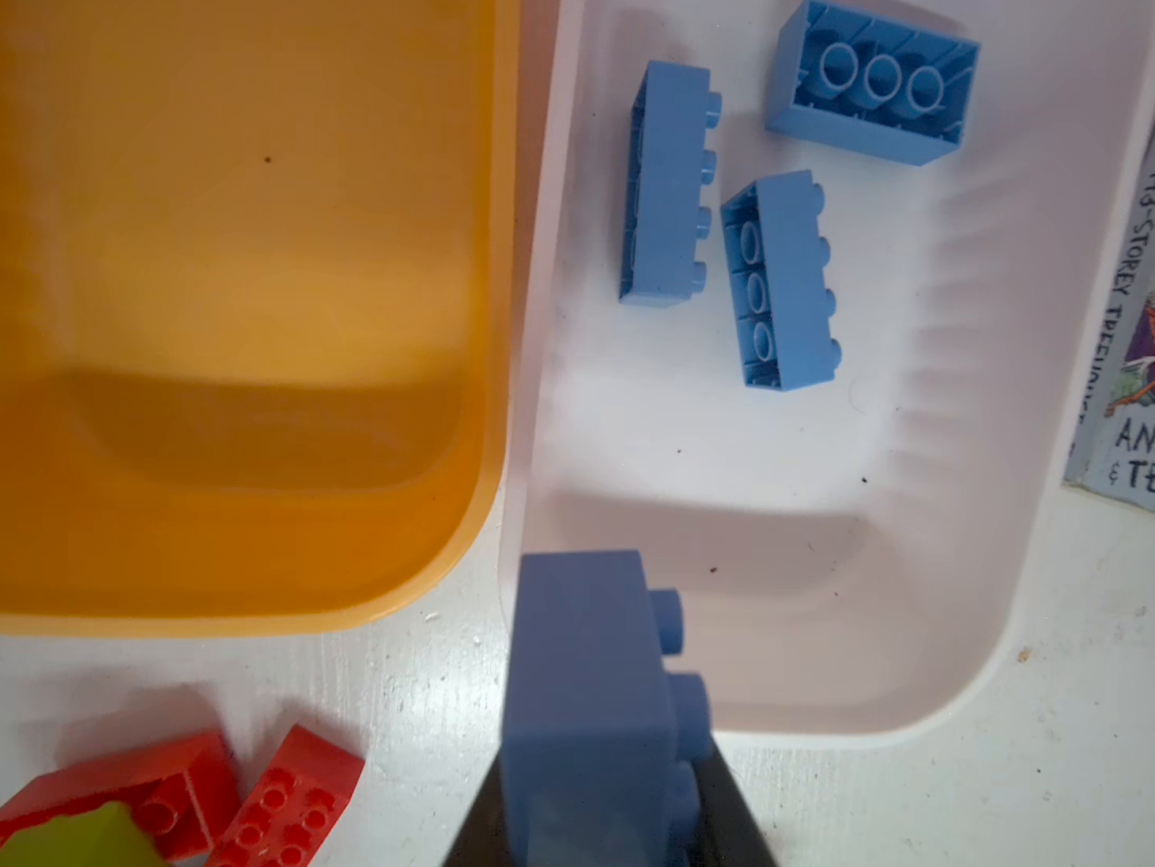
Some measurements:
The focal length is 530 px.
the blue lego @ (870, 83) span	7 centimetres
far object the small blue brick @ (775, 244) vs the red lego @ (301, 795)	the red lego
the blue lego @ (870, 83) observed depth	18 centimetres
